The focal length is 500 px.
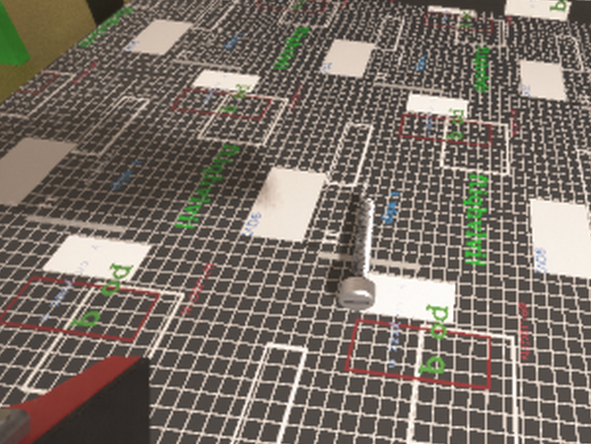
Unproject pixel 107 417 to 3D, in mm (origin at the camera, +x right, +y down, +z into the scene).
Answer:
(-27, 29, 93)

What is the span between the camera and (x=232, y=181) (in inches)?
13.83

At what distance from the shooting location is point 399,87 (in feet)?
1.315

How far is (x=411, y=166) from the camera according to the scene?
341mm

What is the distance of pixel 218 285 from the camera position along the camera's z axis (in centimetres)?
30.1

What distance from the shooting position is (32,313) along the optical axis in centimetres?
30.7

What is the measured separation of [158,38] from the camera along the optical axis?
0.482 meters

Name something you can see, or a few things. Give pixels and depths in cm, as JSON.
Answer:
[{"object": "bolt", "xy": [360, 283], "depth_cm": 26.6}]

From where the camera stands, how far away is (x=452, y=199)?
1.039 feet

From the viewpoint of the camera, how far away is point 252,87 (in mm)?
419
